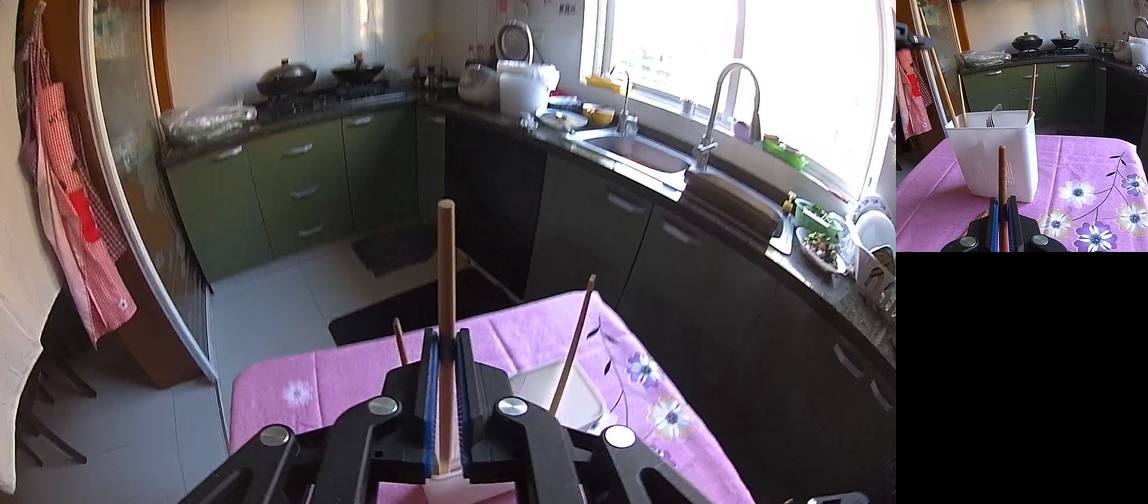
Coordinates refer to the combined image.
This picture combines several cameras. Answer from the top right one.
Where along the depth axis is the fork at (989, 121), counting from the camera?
approximately 31.6 cm
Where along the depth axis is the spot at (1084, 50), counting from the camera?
approximately 206.8 cm
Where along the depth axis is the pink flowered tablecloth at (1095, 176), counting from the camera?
approximately 37.9 cm
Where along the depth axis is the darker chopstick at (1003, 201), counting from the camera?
approximately 11.9 cm
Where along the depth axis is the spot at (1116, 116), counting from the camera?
approximately 139.5 cm
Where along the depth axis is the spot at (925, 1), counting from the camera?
approximately 115.5 cm
